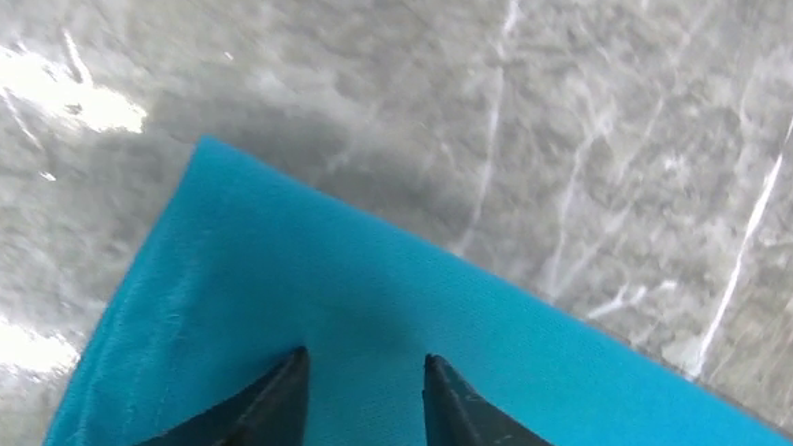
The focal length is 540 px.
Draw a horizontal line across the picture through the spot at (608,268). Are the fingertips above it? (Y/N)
N
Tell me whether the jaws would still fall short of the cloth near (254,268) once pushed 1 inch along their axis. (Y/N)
N
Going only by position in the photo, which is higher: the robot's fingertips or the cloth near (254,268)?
the cloth near (254,268)
